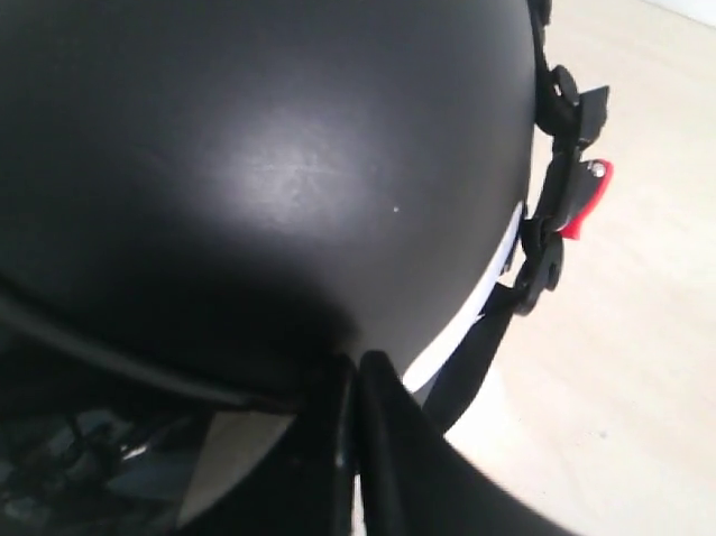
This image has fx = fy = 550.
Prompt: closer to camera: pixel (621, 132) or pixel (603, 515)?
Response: pixel (603, 515)

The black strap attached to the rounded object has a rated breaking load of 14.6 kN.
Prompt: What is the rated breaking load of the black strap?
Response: The rated breaking load of the black strap is 14.6 kN.

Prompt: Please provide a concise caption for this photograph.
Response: Close view of a glossy black helmet beside a gripper

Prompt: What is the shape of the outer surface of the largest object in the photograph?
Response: Its outer surface is rounded and domed.

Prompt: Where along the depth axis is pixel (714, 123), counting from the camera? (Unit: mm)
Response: 471

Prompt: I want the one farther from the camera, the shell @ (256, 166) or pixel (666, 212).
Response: pixel (666, 212)

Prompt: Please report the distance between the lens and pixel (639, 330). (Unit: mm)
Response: 415

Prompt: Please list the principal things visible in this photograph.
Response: The photograph shows a black helmet-like object, a black strap with a buckle and a red tab, dark gripper fingers, and a pale surface.

